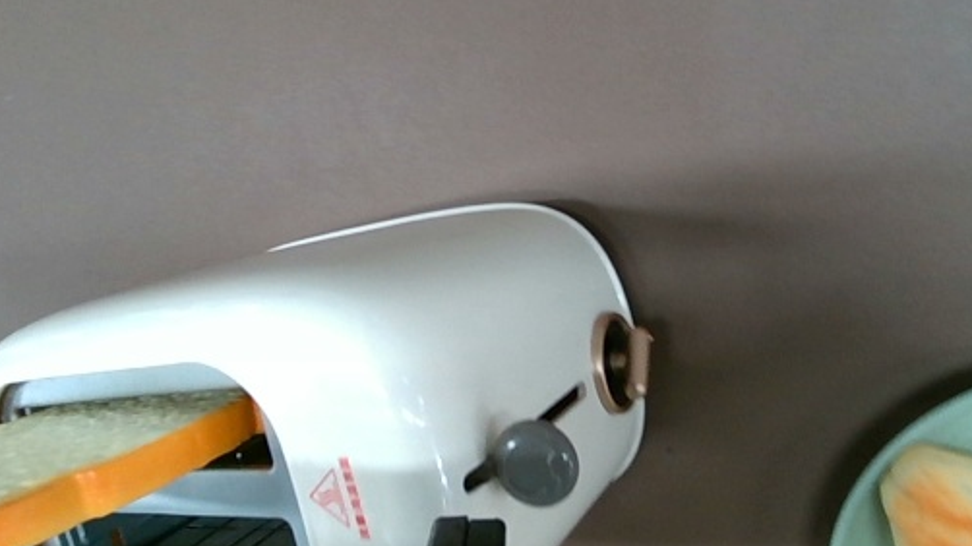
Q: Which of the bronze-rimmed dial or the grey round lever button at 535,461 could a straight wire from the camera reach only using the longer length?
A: the bronze-rimmed dial
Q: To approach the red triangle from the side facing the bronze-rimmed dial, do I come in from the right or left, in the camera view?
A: right
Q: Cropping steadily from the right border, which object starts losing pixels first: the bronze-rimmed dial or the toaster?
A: the bronze-rimmed dial
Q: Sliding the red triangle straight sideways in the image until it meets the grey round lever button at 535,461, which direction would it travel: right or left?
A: right
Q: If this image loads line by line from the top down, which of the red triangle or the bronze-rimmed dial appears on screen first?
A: the bronze-rimmed dial
